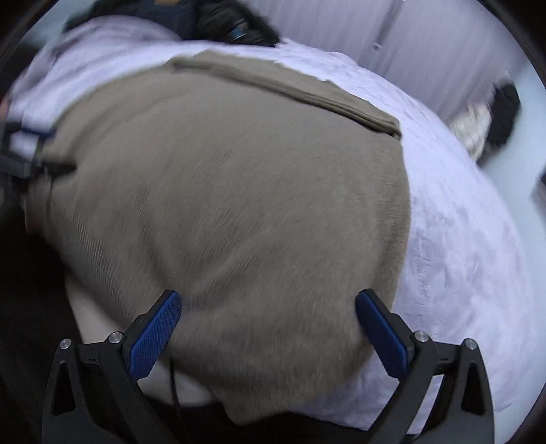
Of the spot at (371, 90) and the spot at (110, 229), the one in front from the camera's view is the spot at (110, 229).
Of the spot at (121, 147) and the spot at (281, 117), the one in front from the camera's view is the spot at (121, 147).
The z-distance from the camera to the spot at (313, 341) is 8.1 cm.
